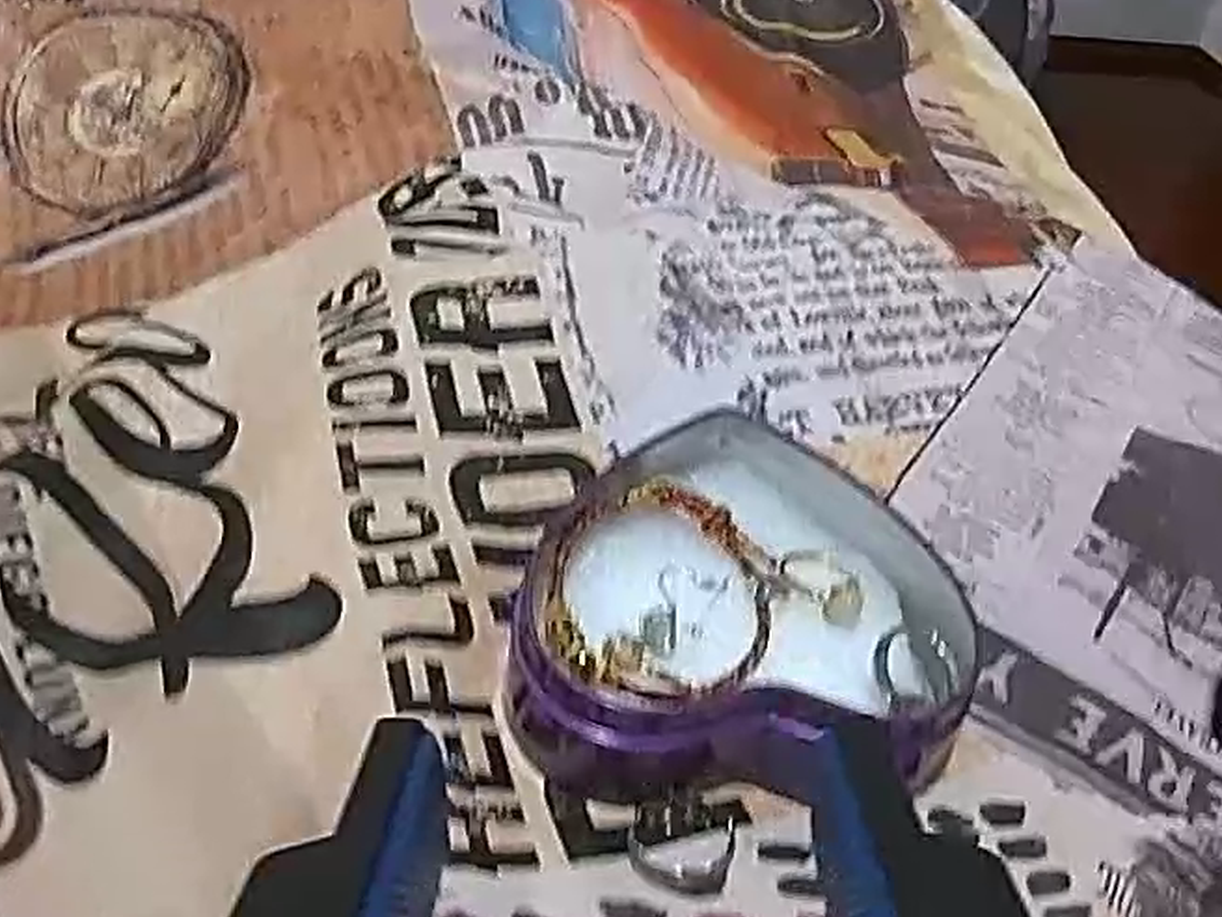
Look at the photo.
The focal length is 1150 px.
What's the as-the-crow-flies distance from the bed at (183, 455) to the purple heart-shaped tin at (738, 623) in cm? 17.3
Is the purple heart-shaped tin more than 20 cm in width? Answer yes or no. No
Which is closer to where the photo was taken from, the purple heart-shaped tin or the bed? purple heart-shaped tin
